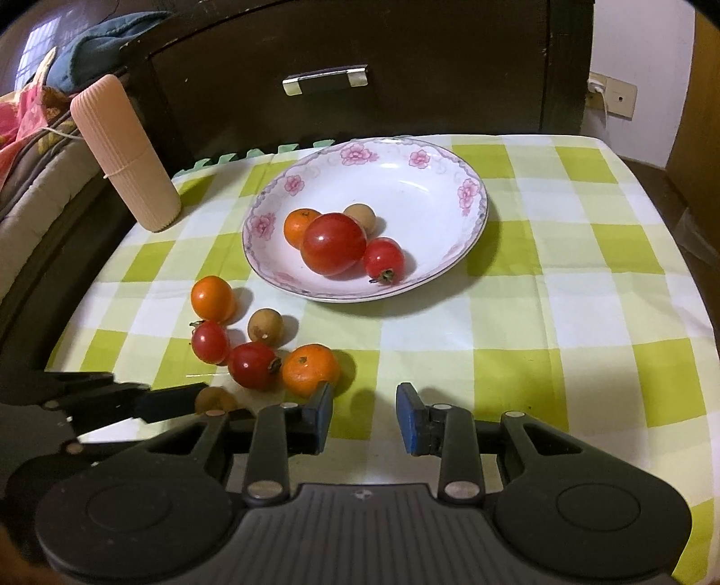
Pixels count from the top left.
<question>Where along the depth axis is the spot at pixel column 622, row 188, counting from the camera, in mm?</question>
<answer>I'd estimate 230 mm.</answer>
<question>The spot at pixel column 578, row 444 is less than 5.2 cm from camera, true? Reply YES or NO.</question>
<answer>NO.</answer>
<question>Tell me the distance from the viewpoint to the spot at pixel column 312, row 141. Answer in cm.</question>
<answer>Close to 35.6 cm.</answer>
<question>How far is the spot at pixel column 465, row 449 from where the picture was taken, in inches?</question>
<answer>I'd estimate 2.8 in.</answer>
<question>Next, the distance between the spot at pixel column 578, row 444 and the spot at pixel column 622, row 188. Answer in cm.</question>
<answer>Looks like 29.4 cm.</answer>
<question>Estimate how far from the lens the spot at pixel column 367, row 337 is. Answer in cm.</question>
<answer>Its depth is about 20.8 cm.</answer>
